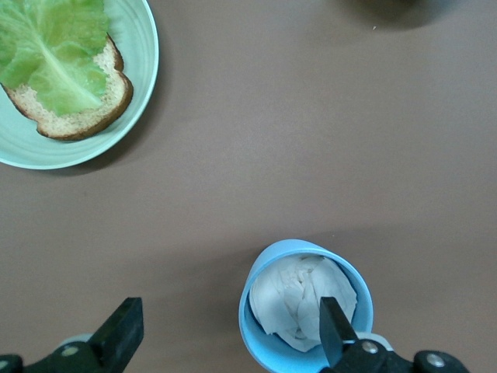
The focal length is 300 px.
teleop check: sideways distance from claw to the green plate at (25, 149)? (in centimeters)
left: 19.2 cm
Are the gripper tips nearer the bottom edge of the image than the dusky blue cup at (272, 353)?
nope
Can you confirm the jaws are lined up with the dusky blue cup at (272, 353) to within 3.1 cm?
nope
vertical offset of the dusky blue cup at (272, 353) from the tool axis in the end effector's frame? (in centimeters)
down: 4.6 cm
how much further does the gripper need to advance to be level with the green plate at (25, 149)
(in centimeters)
~11.0 cm
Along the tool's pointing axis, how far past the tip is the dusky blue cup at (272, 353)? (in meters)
~0.025 m
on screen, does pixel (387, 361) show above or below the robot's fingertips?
below
